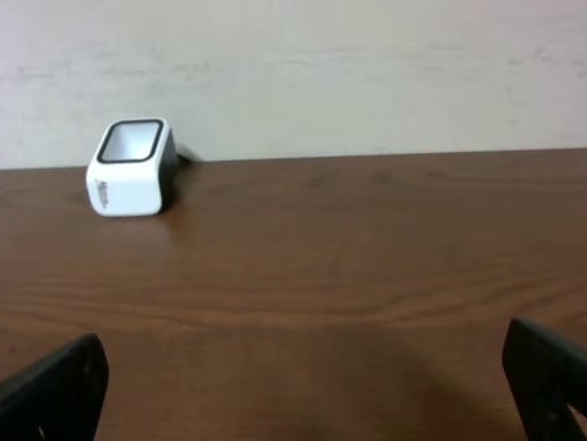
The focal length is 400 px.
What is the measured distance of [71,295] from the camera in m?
0.368

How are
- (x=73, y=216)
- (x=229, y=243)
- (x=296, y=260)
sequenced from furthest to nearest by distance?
(x=73, y=216), (x=229, y=243), (x=296, y=260)

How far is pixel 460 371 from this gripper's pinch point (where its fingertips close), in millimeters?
227

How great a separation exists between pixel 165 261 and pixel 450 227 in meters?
0.304

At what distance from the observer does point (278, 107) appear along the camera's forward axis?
565 mm

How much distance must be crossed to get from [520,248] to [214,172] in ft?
1.321

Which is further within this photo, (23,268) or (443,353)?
(23,268)

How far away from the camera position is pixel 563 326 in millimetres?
304

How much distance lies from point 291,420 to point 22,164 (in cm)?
61.3

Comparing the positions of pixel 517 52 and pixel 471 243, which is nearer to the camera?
pixel 471 243

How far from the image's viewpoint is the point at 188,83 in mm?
551

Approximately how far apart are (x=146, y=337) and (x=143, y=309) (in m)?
0.035

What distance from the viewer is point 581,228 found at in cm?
41.4

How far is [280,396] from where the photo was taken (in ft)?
0.880

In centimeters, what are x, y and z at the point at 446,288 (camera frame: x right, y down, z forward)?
(13.5, 6.0, 34.7)

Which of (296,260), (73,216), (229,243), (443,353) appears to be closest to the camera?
(443,353)

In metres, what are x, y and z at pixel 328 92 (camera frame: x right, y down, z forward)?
(0.049, -0.178, 0.551)

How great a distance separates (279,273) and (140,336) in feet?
0.434

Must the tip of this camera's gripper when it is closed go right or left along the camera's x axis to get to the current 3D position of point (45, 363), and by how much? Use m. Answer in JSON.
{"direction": "left", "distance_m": 0.049}

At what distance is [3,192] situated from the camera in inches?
22.14

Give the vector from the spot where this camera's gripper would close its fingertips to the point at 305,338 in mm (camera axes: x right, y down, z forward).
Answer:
(9, 57, 215)

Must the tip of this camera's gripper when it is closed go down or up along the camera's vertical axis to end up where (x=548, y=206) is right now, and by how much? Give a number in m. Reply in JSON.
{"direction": "up", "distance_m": 0.051}

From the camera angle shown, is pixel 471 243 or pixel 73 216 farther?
pixel 73 216

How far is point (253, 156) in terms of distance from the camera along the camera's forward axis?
60.6 centimetres

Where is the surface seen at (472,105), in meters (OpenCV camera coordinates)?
(0.251, -0.160, 0.552)

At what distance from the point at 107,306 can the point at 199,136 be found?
31.6 centimetres

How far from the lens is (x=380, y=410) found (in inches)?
10.06
